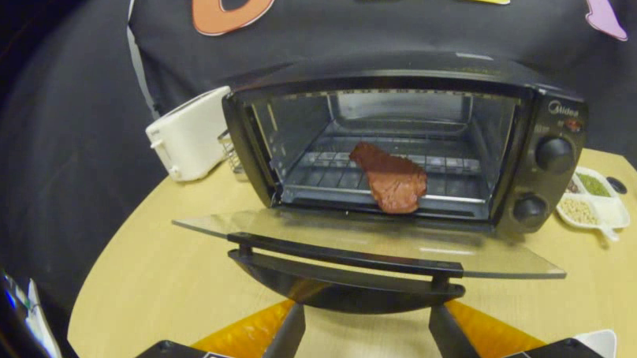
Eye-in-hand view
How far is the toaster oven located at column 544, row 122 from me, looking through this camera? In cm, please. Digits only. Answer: 13.5
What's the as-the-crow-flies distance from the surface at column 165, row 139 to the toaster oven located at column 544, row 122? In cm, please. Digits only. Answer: 57.4
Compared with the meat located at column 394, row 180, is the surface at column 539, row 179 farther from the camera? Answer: No.
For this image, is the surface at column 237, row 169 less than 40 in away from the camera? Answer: Yes.
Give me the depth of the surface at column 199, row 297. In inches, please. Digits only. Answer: 9.9
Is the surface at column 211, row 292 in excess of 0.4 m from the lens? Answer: No.
